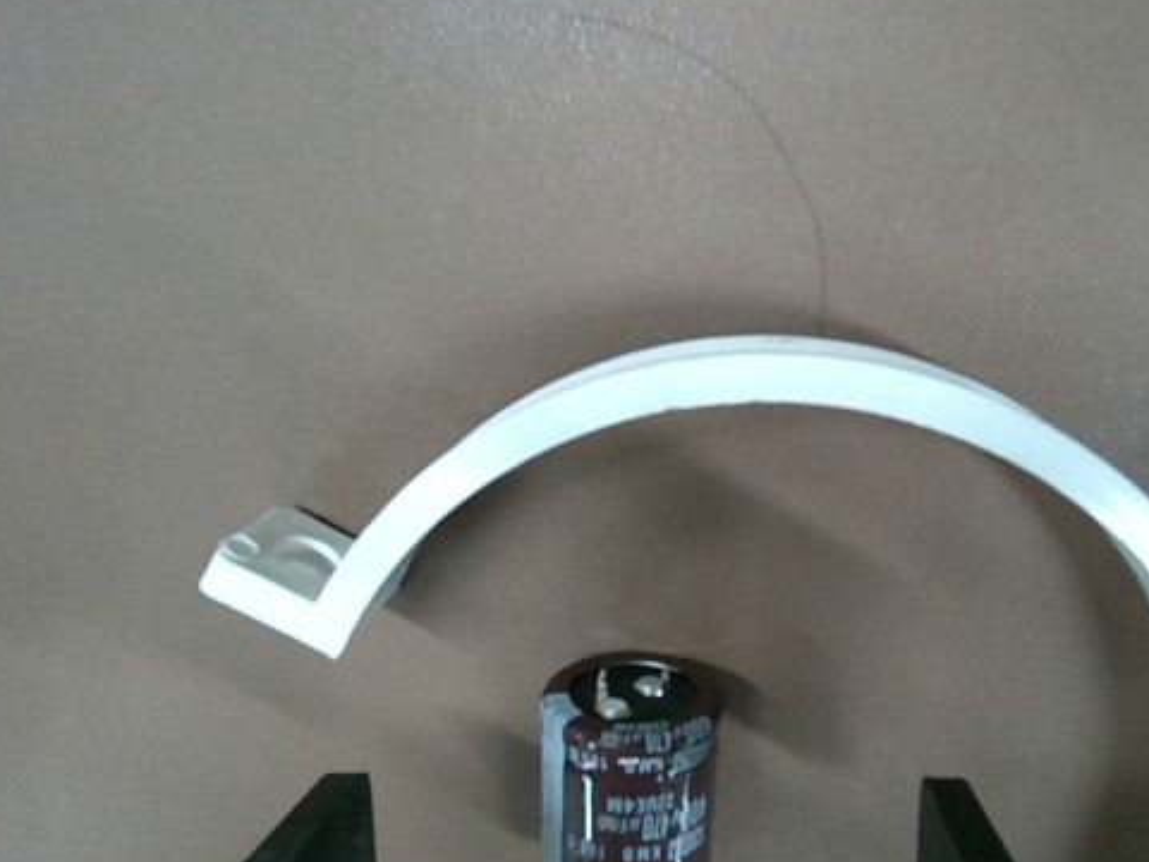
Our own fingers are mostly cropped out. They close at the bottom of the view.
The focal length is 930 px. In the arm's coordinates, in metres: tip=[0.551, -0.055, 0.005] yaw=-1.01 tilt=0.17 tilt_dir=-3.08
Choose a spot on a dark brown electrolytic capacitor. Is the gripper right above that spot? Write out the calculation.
Dark brown electrolytic capacitor: pixel (633, 817)
Where the gripper would land: (646, 828)
Gap right in the image ≈ 0.000 m
Gap up in the image ≈ 0.012 m
Image right, in the arm's axes = (cos(yaw), sin(yaw)) = (cos(-1.01), sin(-1.01)) = (0.532, -0.847)
Image up, in the arm's axes = (-sin(yaw), cos(yaw)) = (0.847, 0.532)
Move = gap right · image right + gap up · image up = 0.000 · (0.532, -0.847) + 0.012 · (0.847, 0.532) = (0.010, 0.006) m
Goal = tip + move = (0.551, -0.055) + (0.010, 0.006) = (0.561, -0.049) m
Length of the move = √(0.010² + 0.006²) = 0.012 m
Lined up (within 0.02 m)? 0.012 < 0.02, so yes
